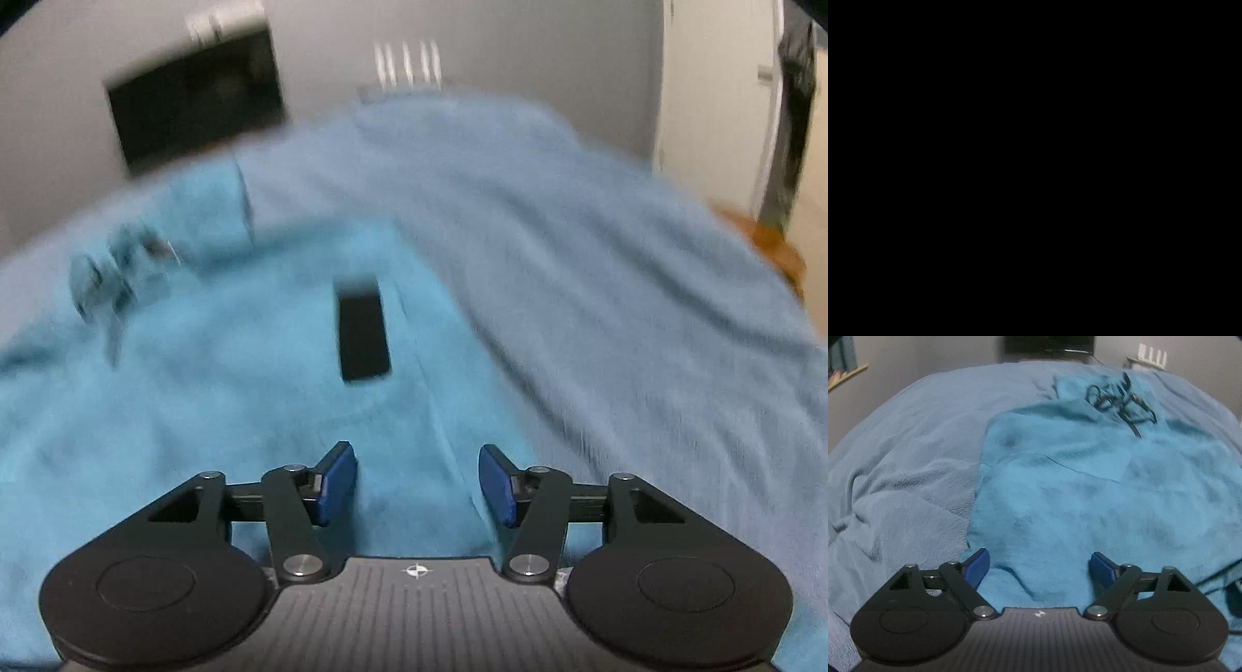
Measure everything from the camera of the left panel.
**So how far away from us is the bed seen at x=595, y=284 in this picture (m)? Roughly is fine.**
About 0.23 meters.

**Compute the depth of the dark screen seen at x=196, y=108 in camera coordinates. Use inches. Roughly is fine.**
Approximately 45 inches.

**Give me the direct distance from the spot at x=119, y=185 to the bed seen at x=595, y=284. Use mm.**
Just about 1985 millimeters.

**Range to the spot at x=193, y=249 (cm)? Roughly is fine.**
The depth is 31 centimeters.

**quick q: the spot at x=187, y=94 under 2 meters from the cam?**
yes

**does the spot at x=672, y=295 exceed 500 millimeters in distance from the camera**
no

